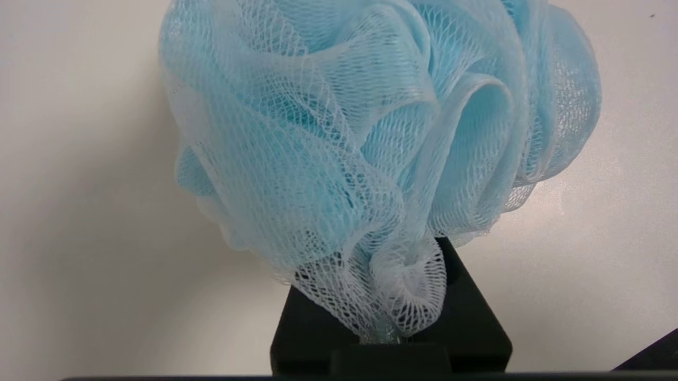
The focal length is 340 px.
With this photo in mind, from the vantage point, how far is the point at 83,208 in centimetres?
24.9

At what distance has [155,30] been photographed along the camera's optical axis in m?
0.253

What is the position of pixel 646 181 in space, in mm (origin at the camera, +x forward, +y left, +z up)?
(250, -229, 5)

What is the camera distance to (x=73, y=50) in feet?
0.828

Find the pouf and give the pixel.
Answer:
[371, 126]

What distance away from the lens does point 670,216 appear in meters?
0.253

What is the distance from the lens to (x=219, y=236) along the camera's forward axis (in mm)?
248

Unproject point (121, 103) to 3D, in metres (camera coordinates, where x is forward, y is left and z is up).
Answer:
(0.251, 0.159, 0.062)

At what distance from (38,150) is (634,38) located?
0.440 meters

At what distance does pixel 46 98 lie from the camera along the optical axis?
0.251 m

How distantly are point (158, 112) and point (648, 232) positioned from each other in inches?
14.81

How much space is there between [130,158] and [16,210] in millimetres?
92

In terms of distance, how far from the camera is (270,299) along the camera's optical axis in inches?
9.69

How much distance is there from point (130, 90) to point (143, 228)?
103 mm

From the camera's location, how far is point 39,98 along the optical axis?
251mm
